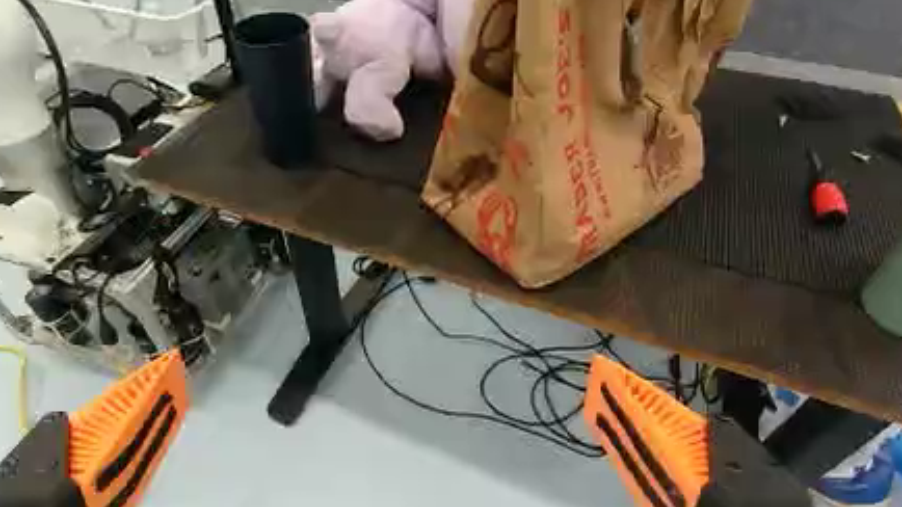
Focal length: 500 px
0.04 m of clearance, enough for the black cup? no
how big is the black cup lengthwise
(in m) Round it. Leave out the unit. 0.18
